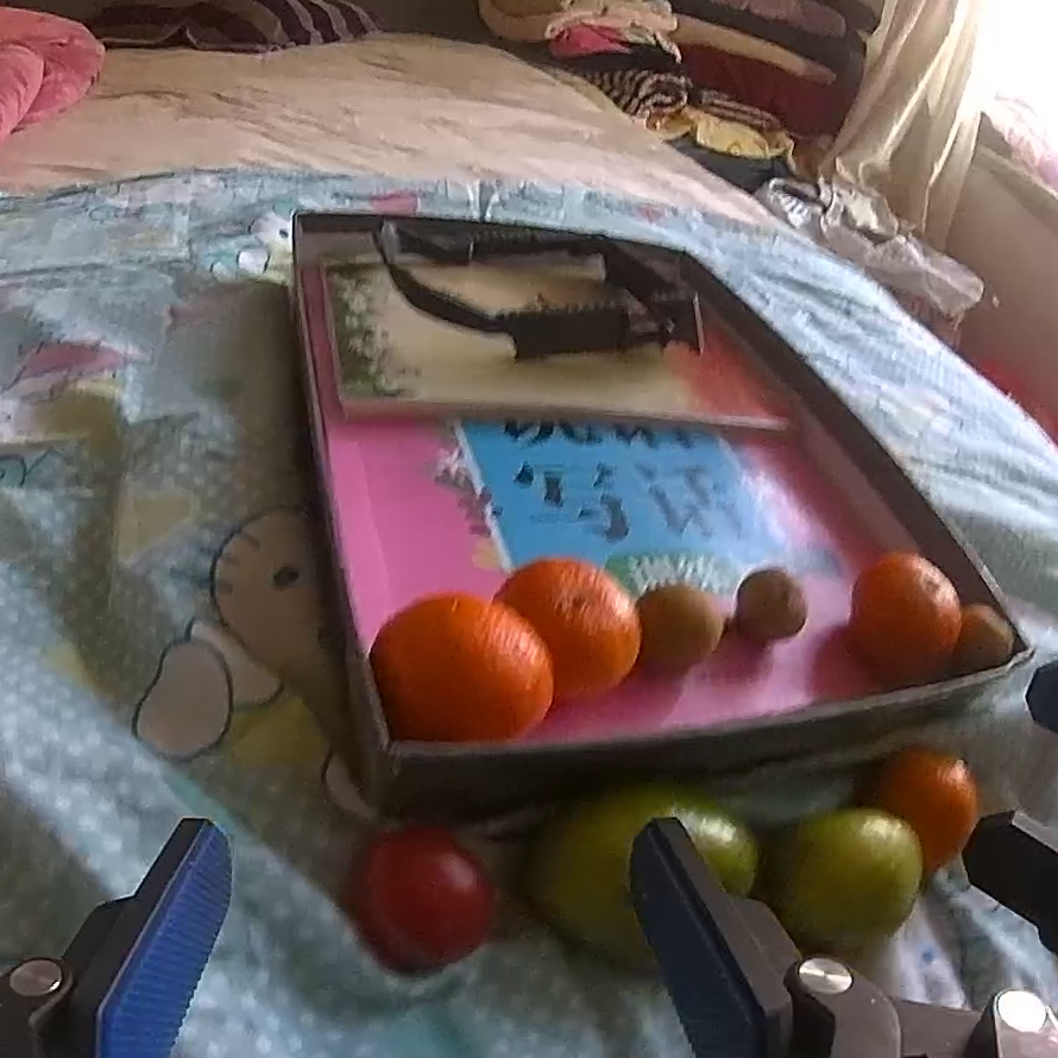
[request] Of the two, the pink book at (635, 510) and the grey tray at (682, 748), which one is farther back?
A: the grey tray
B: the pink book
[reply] B
